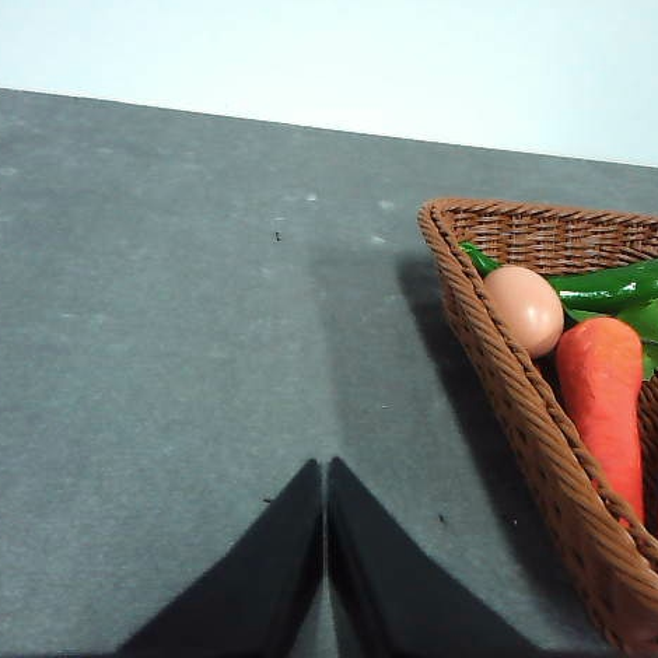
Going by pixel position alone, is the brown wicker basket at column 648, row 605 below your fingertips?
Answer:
yes
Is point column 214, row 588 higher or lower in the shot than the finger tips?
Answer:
lower
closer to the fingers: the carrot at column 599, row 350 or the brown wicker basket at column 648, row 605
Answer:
brown wicker basket
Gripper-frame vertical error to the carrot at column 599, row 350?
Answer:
down: 5.0 cm
